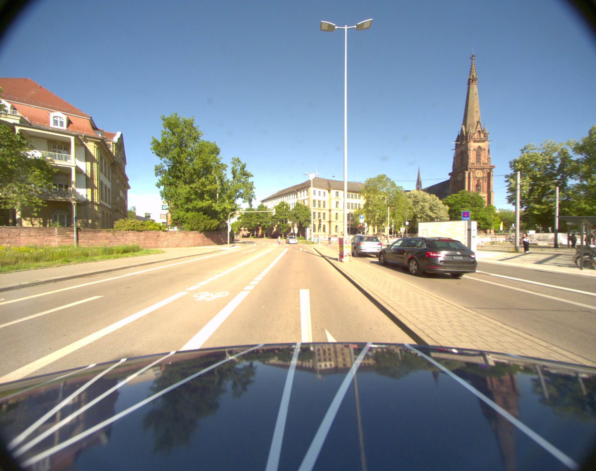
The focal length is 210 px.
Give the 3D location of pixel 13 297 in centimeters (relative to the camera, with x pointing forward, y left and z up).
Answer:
(645, 879, -184)

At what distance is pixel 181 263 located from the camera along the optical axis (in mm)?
13903

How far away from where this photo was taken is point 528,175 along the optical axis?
4215 cm

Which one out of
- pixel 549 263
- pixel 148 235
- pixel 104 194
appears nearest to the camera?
pixel 549 263

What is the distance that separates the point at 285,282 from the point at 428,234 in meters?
17.2

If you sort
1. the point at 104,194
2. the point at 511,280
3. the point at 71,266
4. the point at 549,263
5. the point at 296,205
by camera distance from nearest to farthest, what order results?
the point at 511,280 < the point at 71,266 < the point at 549,263 < the point at 104,194 < the point at 296,205

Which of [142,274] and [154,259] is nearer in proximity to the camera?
[142,274]

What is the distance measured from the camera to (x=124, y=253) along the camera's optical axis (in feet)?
54.4

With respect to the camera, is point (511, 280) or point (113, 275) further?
point (113, 275)

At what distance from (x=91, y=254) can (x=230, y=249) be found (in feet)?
47.5

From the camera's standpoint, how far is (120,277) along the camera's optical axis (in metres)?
9.42

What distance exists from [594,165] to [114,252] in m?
66.3

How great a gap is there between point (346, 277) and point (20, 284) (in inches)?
465

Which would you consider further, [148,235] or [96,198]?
[96,198]

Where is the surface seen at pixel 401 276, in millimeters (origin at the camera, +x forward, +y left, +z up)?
(8351, -4090, -1538)

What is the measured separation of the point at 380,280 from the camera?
7.01 meters

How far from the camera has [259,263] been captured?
43.2 ft

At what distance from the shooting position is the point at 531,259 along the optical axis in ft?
48.9

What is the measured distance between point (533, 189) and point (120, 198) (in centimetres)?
8259

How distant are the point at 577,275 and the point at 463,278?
5832 millimetres

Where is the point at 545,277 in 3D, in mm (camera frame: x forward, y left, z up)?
(8401, -9890, -1611)

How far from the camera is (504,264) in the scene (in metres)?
12.0

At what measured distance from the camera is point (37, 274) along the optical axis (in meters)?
9.34
